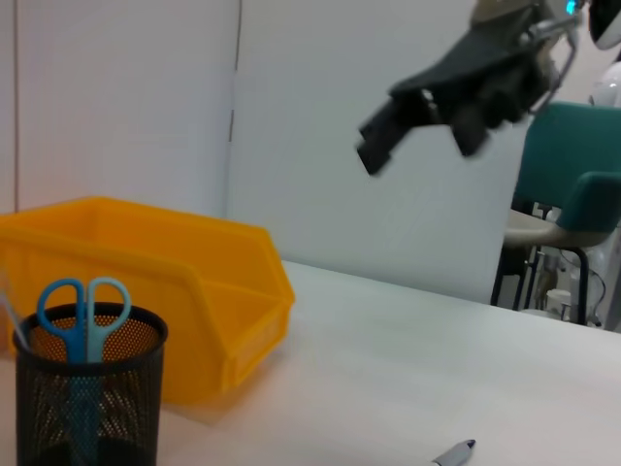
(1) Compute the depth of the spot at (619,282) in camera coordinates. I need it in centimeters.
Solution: 190.2
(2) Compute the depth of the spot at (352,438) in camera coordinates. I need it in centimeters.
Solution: 44.2
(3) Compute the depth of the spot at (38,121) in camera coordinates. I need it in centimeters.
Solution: 50.5
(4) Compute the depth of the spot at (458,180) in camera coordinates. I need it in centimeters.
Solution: 78.2
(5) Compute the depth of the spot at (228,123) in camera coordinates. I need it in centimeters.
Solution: 85.6
